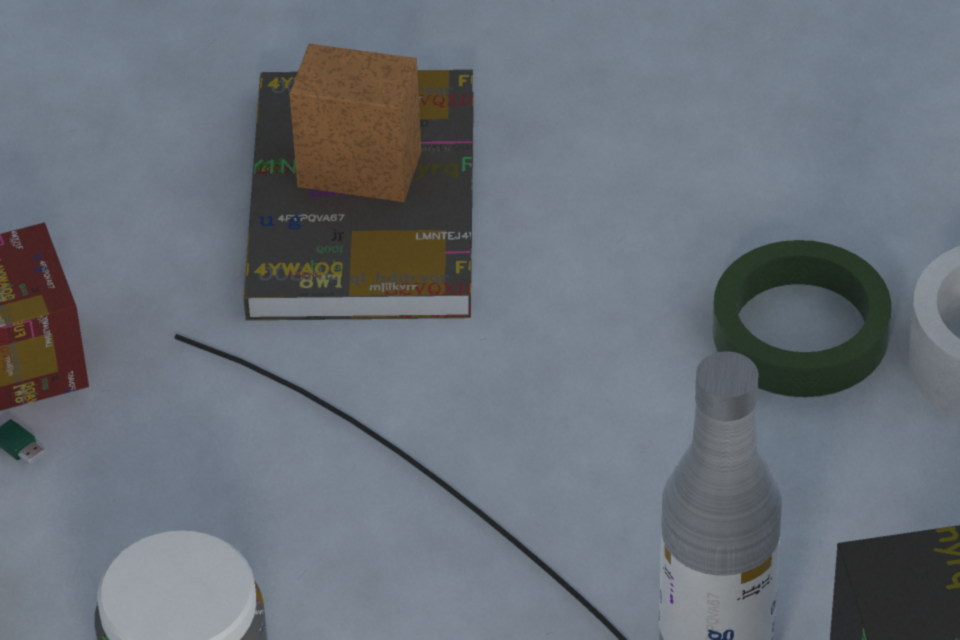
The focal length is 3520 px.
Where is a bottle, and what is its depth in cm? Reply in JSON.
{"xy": [721, 517], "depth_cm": 173.3}
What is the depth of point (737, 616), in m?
1.783
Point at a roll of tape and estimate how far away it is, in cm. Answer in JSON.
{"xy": [812, 271], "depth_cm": 204.4}
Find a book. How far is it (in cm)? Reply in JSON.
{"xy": [362, 235], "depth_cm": 206.1}
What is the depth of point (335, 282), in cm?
203.5
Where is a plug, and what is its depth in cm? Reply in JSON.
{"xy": [19, 442], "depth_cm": 197.0}
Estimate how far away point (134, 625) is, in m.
1.734
